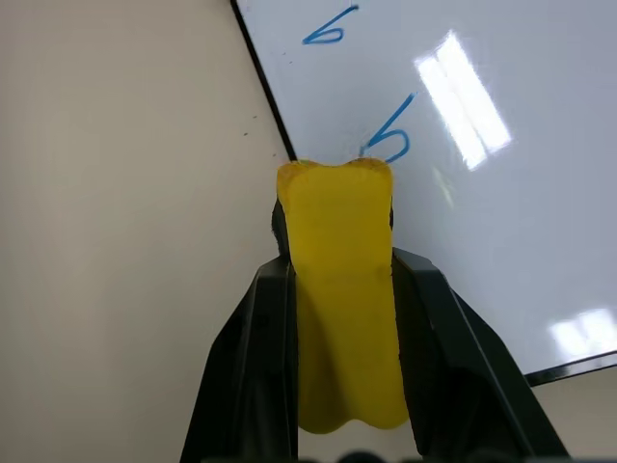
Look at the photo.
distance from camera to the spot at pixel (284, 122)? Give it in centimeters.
The depth is 21.4 centimeters.
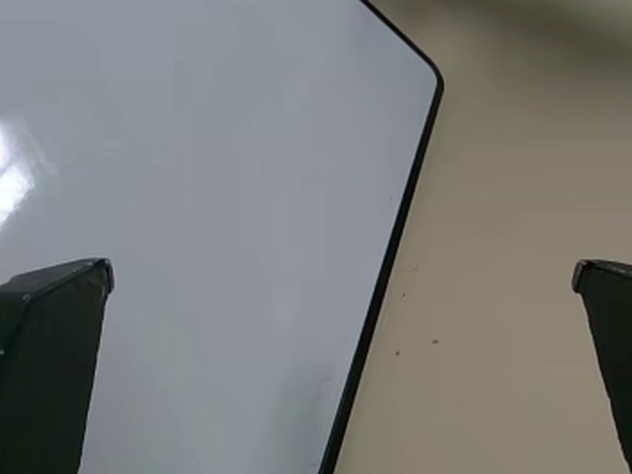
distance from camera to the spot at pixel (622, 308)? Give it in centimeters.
The depth is 9.4 centimeters.
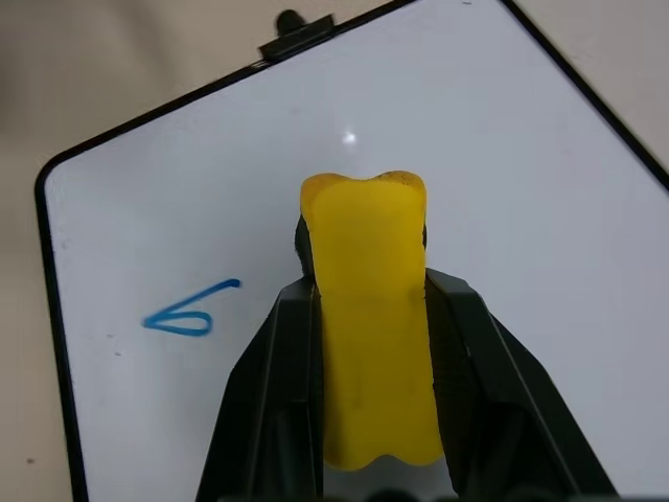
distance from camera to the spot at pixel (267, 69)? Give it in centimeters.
The depth is 17.3 centimeters.
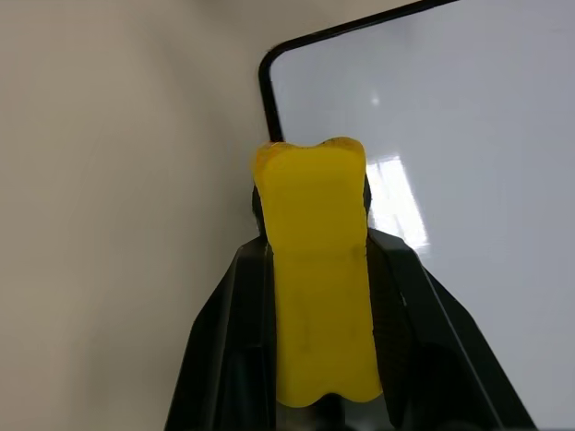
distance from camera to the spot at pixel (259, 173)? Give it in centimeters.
The depth is 8.9 centimeters.
